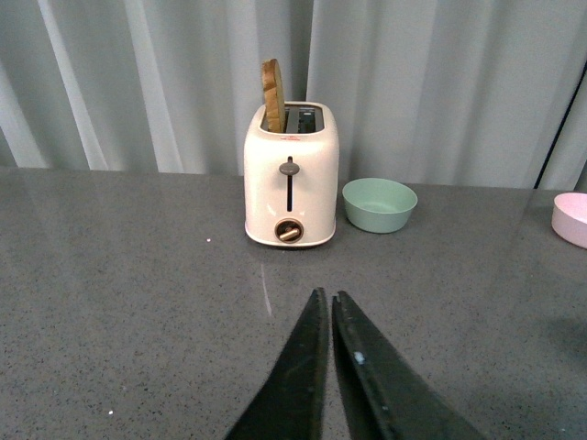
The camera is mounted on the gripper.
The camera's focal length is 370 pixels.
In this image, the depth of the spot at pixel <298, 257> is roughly 52.3 centimeters.
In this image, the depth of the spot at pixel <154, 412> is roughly 32.1 centimeters.
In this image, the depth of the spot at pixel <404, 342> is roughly 39.5 centimeters.
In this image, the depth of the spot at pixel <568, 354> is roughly 38.5 centimeters.
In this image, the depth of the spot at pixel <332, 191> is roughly 49.5 centimeters.
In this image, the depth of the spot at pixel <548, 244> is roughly 56.4 centimeters.
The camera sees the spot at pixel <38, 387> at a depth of 34.2 centimeters.
